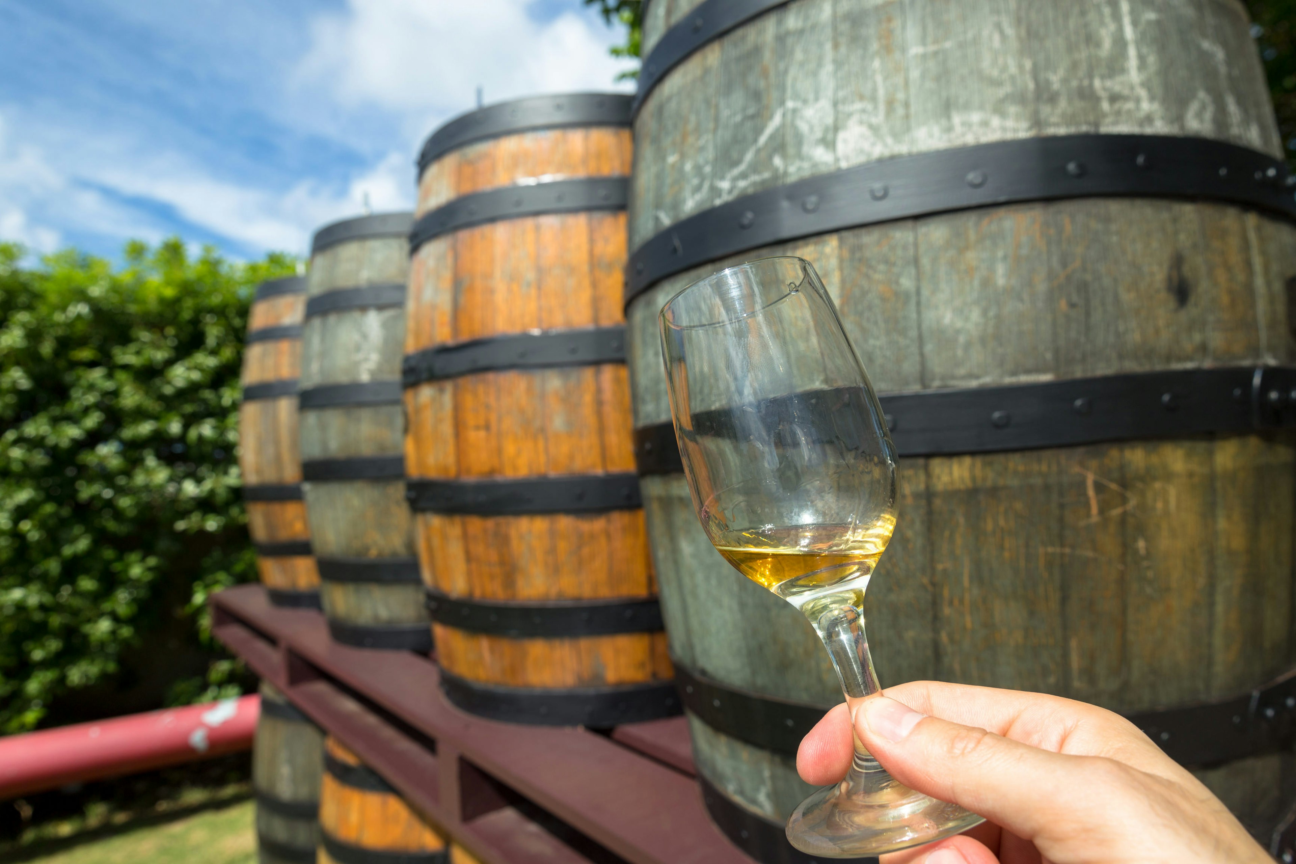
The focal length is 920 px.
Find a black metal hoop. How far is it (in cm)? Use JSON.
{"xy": [563, 703], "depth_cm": 134.7}
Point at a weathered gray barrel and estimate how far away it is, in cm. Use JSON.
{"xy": [358, 434], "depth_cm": 191.2}
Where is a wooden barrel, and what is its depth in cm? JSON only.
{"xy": [529, 420], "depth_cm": 132.6}
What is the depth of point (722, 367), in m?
0.55
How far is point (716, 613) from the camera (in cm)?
91.0
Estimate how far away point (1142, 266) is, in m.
0.75
